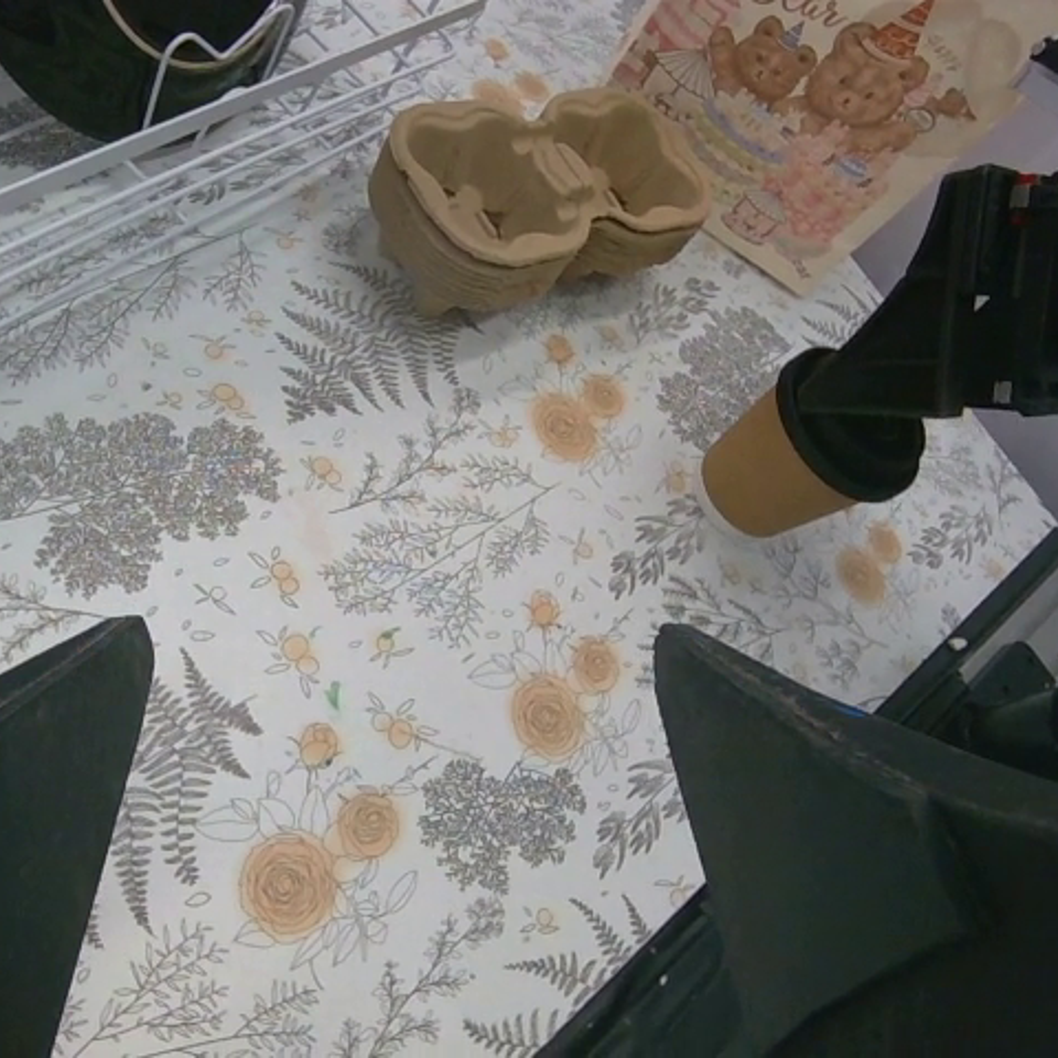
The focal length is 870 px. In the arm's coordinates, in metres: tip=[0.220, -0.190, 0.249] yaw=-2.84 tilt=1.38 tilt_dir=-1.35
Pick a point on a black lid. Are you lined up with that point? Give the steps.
Black lid: at (869, 457)
Spot straight below the gripper: (178, 838)
Error right in the picture: about 0.301 m
Error up in the picture: about 0.185 m
Picture right, in the arm's axes = (cos(yaw), sin(yaw)) = (cos(-2.84), sin(-2.84)) = (-0.955, -0.297)
Picture up, in the arm's axes = (-sin(yaw), cos(yaw)) = (0.297, -0.955)
Move = error right * picture right + error up * picture up = 0.301 * (-0.955, -0.297) + 0.185 * (0.297, -0.955) = (-0.233, -0.266) m
New position = tip + move = (0.220, -0.190) + (-0.233, -0.266) = (-0.013, -0.456) m
Length of the move = sqrt((-0.233)^2 + (-0.266)^2) = 0.354 m
Lined up (within 0.02 m)? 0.354 >= 0.02, so no
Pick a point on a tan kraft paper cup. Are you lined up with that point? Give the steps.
Tan kraft paper cup: at (785, 468)
Spot straight below the gripper: (178, 838)
Error right in the picture: about 0.279 m
Error up in the picture: about 0.192 m
Picture right, in the arm's axes = (cos(yaw), sin(yaw)) = (cos(-2.84), sin(-2.84)) = (-0.955, -0.297)
Picture up, in the arm's axes = (-sin(yaw), cos(yaw)) = (0.297, -0.955)
Move = error right * picture right + error up * picture up = 0.279 * (-0.955, -0.297) + 0.192 * (0.297, -0.955) = (-0.209, -0.266) m
New position = tip + move = (0.220, -0.190) + (-0.209, -0.266) = (0.011, -0.456) m
Length of the move = sqrt((-0.209)^2 + (-0.266)^2) = 0.338 m
Lined up (within 0.02 m)? 0.338 >= 0.02, so no
